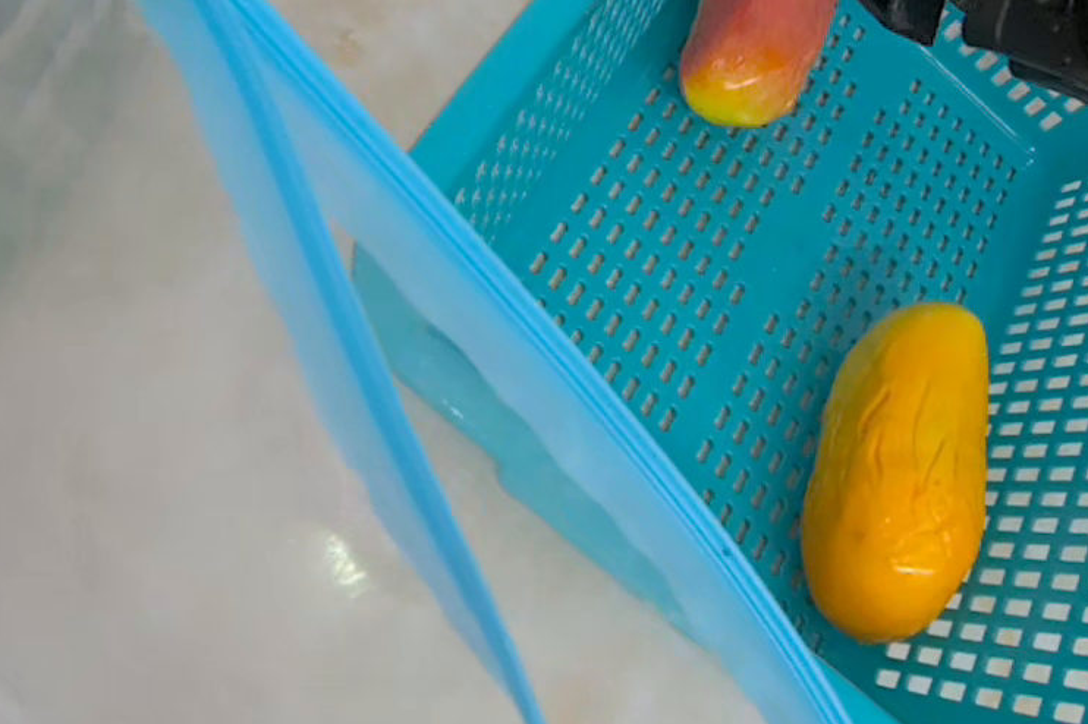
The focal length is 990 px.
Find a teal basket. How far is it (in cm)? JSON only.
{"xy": [713, 252], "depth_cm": 39.5}
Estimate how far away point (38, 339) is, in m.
0.301
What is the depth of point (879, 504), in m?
0.336
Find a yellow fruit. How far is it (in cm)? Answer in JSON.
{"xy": [908, 411], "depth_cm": 34.8}
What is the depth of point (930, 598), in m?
0.333
